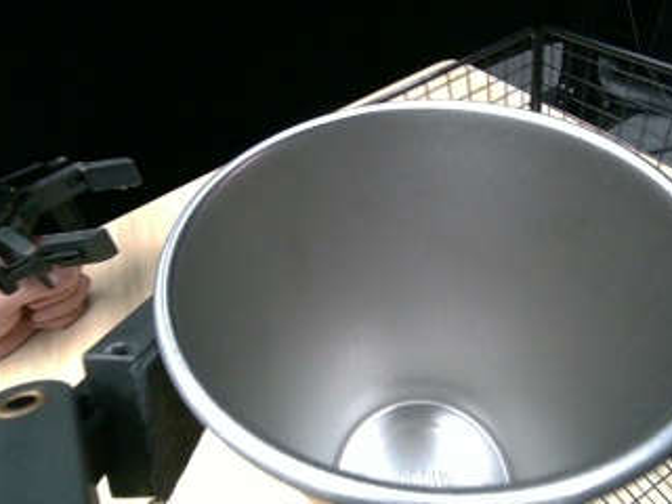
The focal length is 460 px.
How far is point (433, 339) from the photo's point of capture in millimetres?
120

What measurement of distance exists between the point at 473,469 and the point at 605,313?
56mm

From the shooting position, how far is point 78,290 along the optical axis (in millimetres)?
412

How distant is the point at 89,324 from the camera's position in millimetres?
419

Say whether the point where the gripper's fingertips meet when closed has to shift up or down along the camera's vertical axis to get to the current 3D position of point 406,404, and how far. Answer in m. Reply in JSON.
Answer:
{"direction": "down", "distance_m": 0.034}

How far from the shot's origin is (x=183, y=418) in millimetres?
74

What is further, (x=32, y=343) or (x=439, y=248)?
(x=32, y=343)

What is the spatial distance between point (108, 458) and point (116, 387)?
0.012 meters

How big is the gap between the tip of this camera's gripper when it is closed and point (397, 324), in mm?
14

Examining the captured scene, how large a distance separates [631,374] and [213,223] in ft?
0.237

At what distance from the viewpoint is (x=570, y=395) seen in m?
0.087

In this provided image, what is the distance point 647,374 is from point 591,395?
0.017m

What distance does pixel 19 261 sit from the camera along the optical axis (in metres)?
0.318

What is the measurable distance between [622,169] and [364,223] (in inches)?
2.01

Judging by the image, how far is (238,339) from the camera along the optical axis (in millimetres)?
82

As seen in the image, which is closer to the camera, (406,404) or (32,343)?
(406,404)

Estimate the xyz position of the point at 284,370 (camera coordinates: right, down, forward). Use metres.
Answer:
(-0.011, 0.025, 0.096)

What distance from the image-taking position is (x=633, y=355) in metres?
0.069

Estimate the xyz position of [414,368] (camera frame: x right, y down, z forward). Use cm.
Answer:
(2.2, 3.2, 12.5)

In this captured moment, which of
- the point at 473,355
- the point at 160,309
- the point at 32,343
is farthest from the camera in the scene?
the point at 32,343

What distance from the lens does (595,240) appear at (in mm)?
78

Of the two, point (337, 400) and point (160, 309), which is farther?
point (337, 400)

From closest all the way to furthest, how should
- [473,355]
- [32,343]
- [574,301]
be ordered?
[574,301] < [473,355] < [32,343]

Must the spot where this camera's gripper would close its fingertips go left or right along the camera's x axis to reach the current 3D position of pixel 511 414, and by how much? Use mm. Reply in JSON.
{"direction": "right", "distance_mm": 25}

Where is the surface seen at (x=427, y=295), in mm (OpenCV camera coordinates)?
(23, 11, 114)

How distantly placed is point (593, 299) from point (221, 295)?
6.7cm

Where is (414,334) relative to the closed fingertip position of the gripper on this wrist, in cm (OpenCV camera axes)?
(0.4, 1.4, 1.0)
